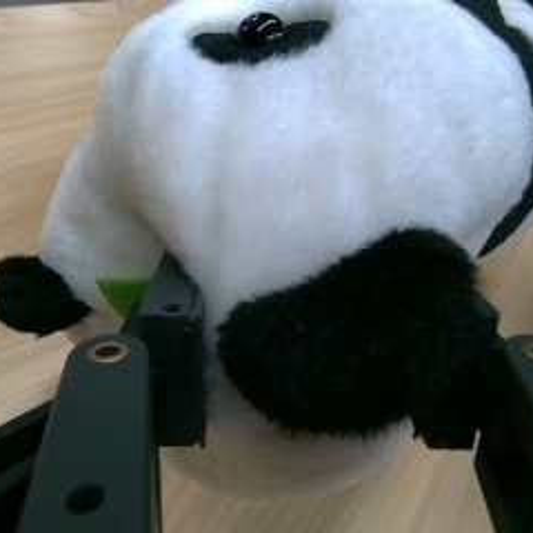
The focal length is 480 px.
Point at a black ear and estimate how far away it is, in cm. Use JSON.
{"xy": [36, 305], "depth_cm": 12.1}
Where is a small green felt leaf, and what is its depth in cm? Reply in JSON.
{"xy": [123, 289], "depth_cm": 12.3}
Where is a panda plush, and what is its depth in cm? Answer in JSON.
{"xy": [334, 141], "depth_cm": 9.4}
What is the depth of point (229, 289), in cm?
9.2
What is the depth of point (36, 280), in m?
0.12
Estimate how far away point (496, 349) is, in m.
0.07
